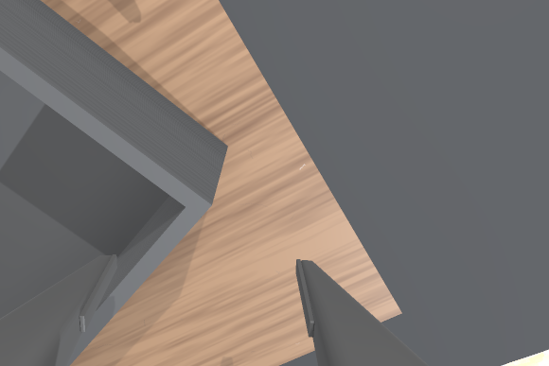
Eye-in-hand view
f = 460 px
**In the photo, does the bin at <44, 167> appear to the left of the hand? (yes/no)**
Yes

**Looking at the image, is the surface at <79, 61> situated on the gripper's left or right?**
Left

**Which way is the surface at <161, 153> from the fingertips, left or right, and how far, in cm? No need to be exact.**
Left: 2 centimetres

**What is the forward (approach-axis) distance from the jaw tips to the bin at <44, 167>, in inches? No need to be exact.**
4 inches

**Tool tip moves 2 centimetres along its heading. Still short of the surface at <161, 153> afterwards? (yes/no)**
Yes

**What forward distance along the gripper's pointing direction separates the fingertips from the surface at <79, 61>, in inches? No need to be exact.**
2 inches

